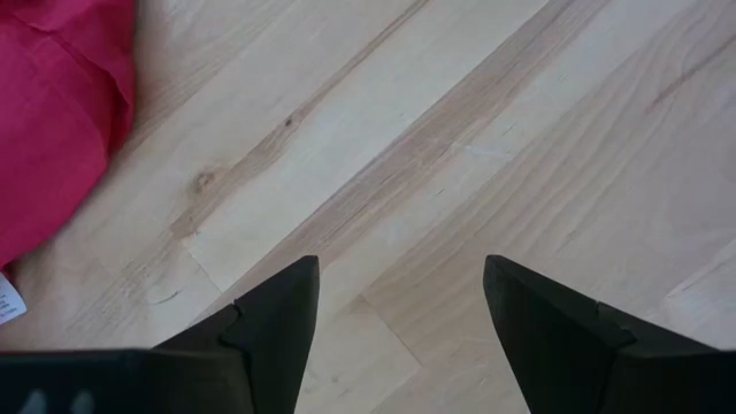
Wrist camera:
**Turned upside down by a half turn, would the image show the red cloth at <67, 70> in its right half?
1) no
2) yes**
2

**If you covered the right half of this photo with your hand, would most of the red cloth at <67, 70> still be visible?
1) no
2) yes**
2

